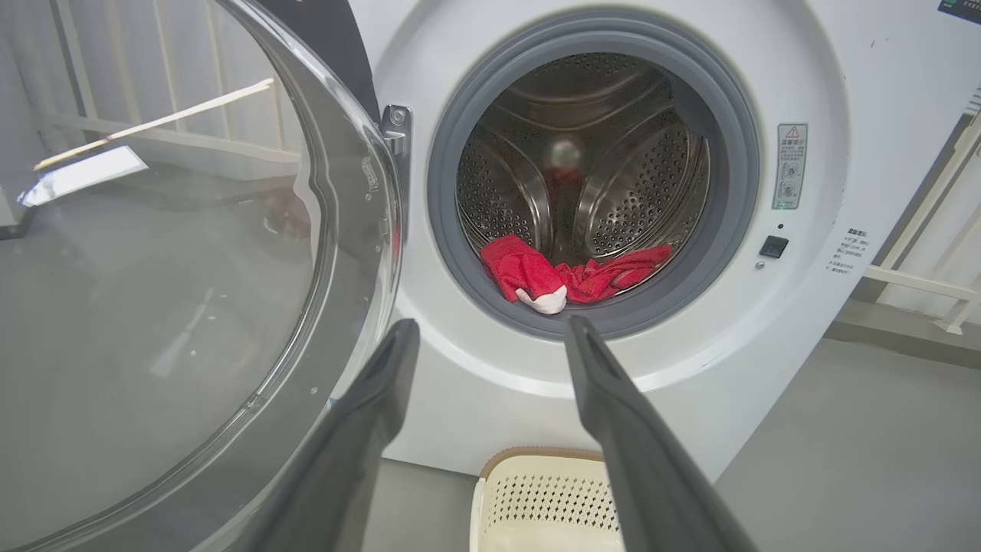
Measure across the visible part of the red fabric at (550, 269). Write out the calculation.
Physical size ≈ 21.7 cm
Opposite edges: (487, 266), (647, 276)
Apparent size = √((647 − 487)² + (276 − 266)²) = 160 px
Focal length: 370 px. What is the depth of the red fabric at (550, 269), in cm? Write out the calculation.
Distance from the camera = focal length × physical size / apparent size = 370 × 21.7 / 160 = 50.2 cm
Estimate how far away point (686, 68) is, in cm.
32.1
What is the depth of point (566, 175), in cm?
69.5
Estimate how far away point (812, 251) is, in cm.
37.4
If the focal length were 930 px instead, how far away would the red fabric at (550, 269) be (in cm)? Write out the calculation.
Distance from the camera = focal length × physical size / apparent size = 930 × 21.7 / 160 = 126.1 cm
